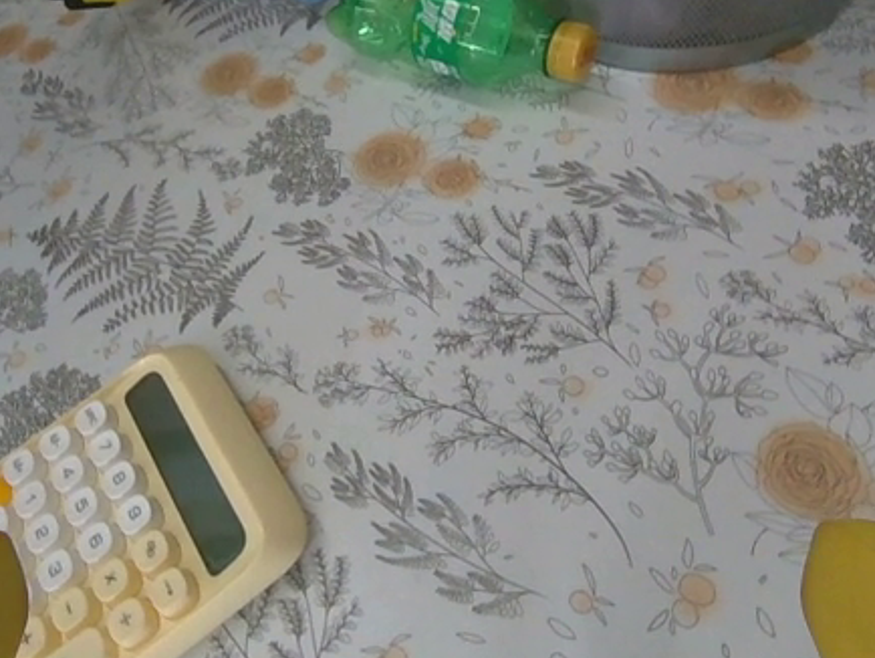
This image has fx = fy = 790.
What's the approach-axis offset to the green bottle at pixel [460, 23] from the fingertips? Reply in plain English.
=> The forward offset of the green bottle at pixel [460, 23] from the gripper's fingertips along the approach axis is 36.7 centimeters.
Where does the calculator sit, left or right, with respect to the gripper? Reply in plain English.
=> The side of the gripper that the calculator is on is the left.
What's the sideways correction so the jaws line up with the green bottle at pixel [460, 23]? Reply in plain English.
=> I need to move sideways to line up with the green bottle at pixel [460, 23], and the move is 3.2 centimeters right.
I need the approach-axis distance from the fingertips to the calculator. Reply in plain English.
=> Moving straight along its axis, the tool tip reaches the level of the calculator after 18.0 centimeters.
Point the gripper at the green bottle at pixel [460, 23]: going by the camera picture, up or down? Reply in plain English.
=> Seen from the hand camera, aiming at the green bottle at pixel [460, 23] calls for a shift up.
